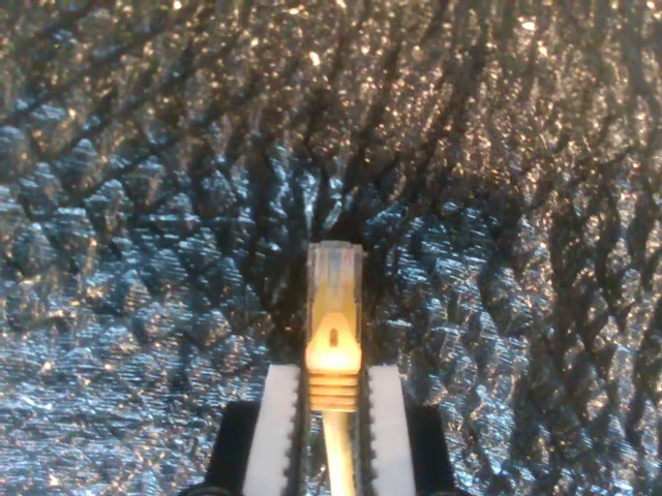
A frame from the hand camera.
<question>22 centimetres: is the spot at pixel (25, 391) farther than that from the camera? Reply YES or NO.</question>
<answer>NO</answer>
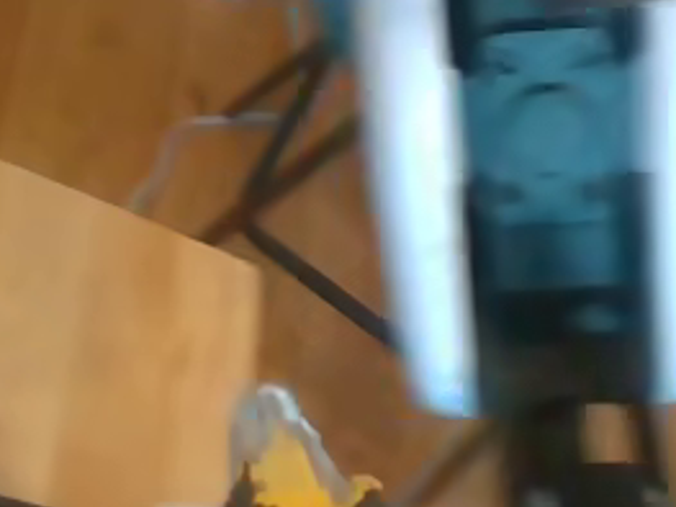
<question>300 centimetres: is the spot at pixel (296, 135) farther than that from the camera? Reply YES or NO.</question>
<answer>NO</answer>
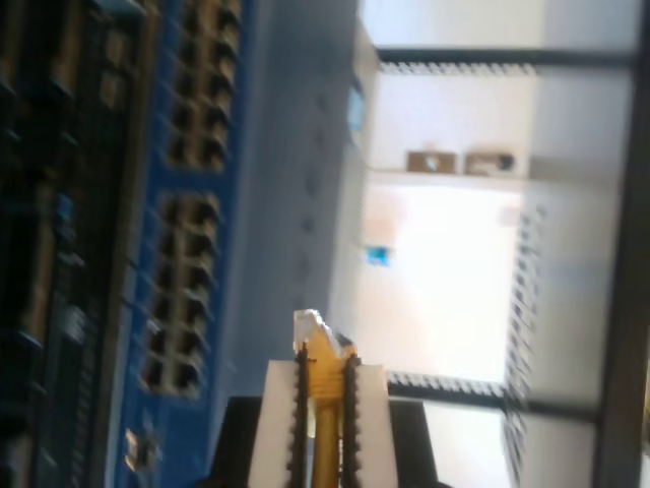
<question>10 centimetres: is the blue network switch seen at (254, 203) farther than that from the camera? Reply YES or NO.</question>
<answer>YES</answer>
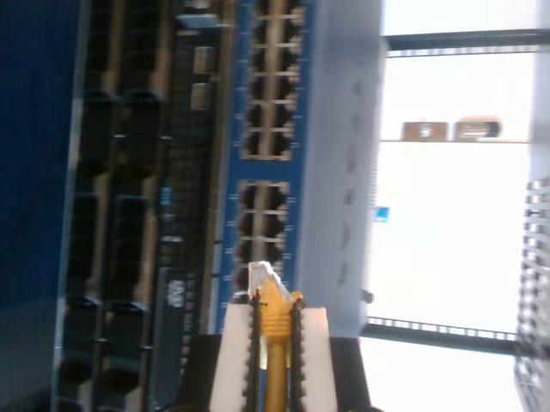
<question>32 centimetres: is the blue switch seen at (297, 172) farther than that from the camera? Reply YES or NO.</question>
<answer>NO</answer>
